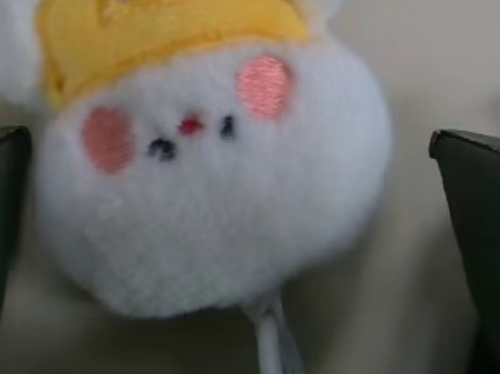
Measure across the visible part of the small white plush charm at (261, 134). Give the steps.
Actual size: about 5.5 cm
Endpoints: (36, 192), (386, 102)
Apparent size = sqrt((386 - 36)^2 + (192 - 102)^2) = 361 px
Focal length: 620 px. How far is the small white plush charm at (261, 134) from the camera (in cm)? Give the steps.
Distance from the camera = focal length * actual size / apparent size = 620 * 5.5 / 361 = 9.4 cm
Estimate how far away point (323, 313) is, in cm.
10.1
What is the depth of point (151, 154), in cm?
8.7
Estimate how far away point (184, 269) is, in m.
0.085
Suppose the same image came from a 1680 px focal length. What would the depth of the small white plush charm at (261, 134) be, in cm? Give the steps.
Distance from the camera = focal length * actual size / apparent size = 1680 * 5.5 / 361 = 25.6 cm
